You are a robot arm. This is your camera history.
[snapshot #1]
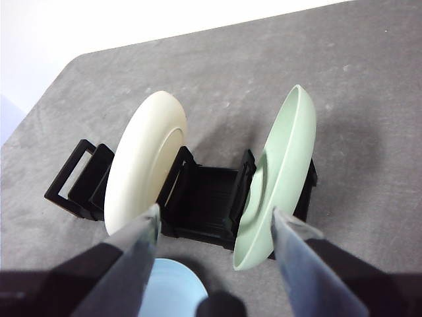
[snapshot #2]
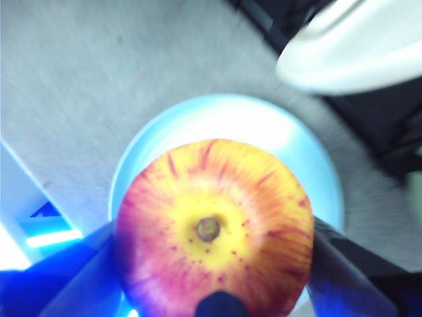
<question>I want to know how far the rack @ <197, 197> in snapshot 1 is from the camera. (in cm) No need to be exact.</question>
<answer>45 cm</answer>
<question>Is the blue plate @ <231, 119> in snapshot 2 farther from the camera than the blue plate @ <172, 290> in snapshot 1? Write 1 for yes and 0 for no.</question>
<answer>0</answer>
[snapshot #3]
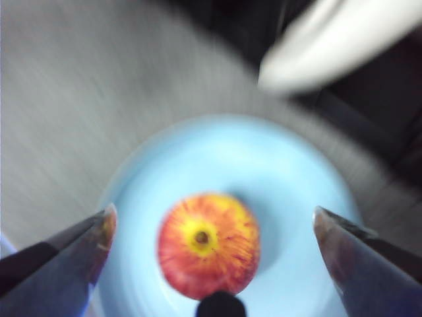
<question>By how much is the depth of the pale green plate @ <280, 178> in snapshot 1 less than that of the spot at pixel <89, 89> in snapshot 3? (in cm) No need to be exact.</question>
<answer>7 cm</answer>
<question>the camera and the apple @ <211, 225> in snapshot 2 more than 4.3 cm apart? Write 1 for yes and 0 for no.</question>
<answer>1</answer>
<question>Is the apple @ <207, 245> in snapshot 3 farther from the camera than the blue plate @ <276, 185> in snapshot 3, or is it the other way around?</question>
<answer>the blue plate</answer>
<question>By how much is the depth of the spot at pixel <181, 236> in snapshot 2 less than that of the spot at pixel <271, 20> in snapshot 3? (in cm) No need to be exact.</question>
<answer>19 cm</answer>
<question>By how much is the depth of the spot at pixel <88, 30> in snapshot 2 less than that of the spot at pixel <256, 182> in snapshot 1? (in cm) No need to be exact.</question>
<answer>11 cm</answer>
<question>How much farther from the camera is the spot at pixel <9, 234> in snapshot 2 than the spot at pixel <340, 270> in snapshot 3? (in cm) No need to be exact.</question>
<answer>18 cm</answer>
